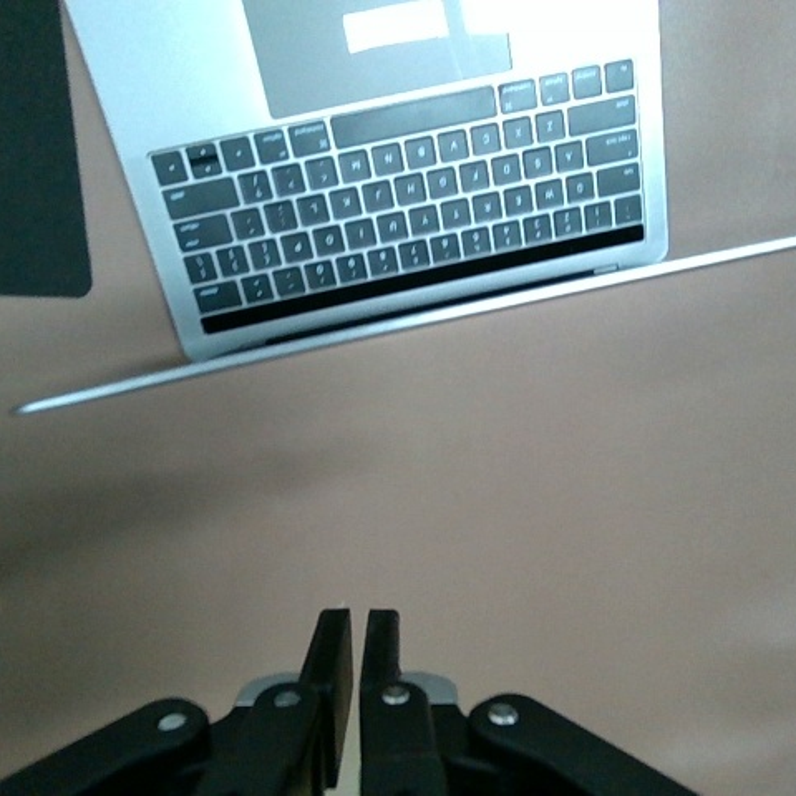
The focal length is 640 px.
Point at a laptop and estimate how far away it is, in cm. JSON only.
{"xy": [342, 165], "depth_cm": 35.6}
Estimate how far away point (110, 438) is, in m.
0.403
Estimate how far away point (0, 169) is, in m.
0.342
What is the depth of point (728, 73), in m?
0.367
